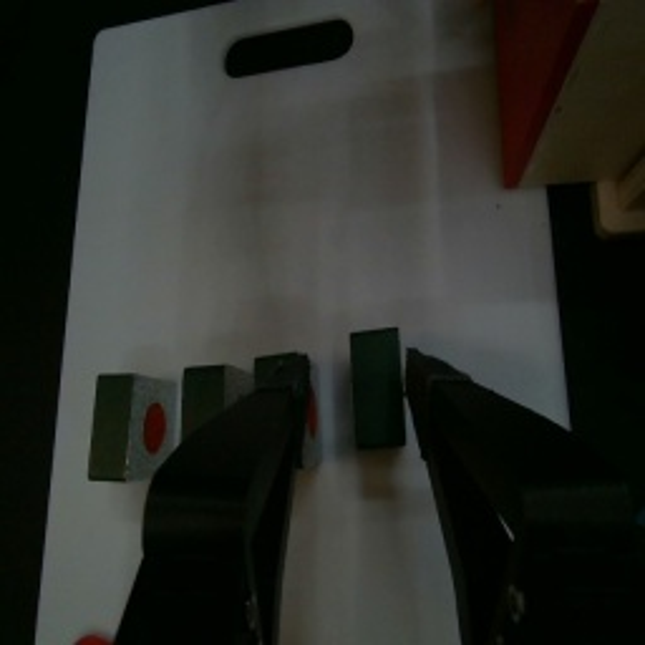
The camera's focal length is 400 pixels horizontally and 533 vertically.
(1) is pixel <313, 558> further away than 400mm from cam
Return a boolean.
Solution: false
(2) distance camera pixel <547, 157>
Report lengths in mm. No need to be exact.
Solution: 167mm
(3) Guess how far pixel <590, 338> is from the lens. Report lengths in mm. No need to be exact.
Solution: 179mm
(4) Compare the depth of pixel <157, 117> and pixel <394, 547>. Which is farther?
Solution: pixel <157, 117>
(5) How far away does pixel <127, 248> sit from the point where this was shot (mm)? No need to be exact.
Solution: 234mm
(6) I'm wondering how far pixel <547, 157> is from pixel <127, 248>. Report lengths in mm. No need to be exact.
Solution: 225mm
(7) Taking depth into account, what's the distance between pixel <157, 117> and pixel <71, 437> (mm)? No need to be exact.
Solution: 152mm
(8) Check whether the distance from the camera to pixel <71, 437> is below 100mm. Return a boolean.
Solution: false
